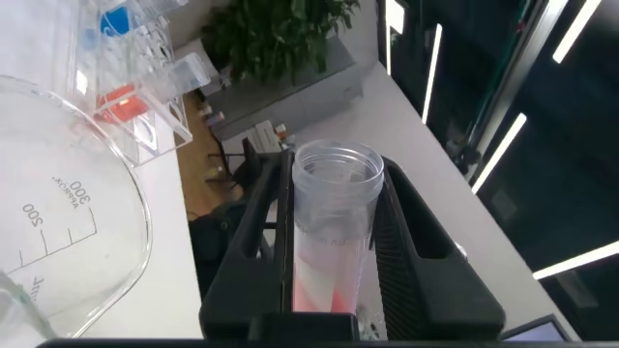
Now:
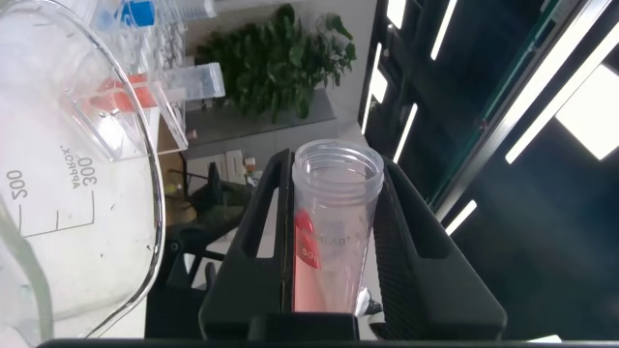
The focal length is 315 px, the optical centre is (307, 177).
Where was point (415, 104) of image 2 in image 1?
[439, 25]
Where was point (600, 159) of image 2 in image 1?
out of view
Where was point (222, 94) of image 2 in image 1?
[208, 80]
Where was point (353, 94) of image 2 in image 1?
[368, 32]
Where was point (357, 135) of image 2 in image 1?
[382, 76]
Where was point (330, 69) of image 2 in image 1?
[337, 12]
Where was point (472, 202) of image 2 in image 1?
[521, 115]
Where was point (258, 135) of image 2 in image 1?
[282, 101]
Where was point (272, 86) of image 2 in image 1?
[282, 47]
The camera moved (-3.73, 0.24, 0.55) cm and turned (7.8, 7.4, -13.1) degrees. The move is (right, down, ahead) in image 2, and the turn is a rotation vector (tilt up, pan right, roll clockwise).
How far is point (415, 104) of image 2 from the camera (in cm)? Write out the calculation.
Match in image 1: (439, 25)
Lens distortion: small
With the camera's turn undone = (439, 25) rotated by (-7.8, -7.4, 13.1) degrees = (412, 106)
Shift in x = 412 - 415 = -3 px, too small to triangulate
Depth by eye ≈ 452.7 cm
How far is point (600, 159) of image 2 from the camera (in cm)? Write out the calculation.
Match in image 1: out of view, so can't triangulate
Depth by eye ≈ 236.8 cm
